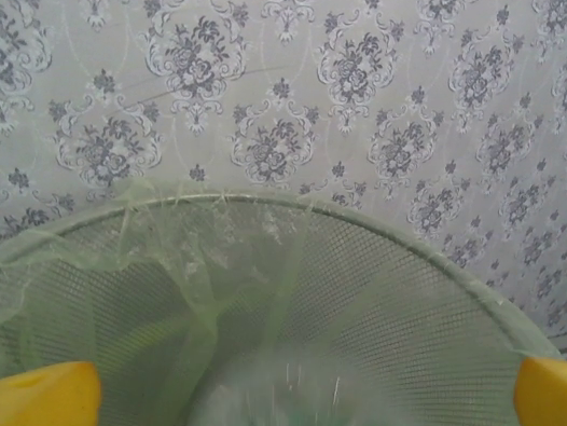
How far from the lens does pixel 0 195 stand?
0.285 meters

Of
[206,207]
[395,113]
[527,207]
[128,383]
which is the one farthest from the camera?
[527,207]

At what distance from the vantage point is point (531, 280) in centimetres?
53.3

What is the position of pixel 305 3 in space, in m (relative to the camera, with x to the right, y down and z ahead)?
(0.015, -0.137, 0.280)

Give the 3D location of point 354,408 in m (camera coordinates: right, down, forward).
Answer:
(0.051, 0.141, 0.300)

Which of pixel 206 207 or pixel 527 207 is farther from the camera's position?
pixel 527 207

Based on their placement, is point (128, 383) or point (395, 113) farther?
point (395, 113)

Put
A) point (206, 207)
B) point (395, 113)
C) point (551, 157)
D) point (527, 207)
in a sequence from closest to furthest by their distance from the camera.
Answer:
1. point (206, 207)
2. point (395, 113)
3. point (551, 157)
4. point (527, 207)

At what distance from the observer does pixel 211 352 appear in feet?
1.045

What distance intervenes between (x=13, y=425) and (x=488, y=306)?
203 mm

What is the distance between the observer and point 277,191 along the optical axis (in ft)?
1.139

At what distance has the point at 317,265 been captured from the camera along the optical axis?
0.951 ft

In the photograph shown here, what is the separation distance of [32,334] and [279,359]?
0.596ft

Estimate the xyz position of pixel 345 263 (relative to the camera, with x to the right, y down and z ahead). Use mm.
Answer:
(41, 34, 279)

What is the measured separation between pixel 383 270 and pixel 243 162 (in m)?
0.134

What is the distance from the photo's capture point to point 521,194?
1.447ft

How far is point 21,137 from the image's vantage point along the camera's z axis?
0.271m

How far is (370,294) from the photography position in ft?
0.894

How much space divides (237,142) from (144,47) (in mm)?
88

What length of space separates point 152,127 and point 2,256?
128 millimetres

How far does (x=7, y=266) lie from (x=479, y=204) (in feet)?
1.324

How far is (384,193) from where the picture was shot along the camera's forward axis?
0.383 meters

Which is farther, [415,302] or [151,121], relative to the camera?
[151,121]
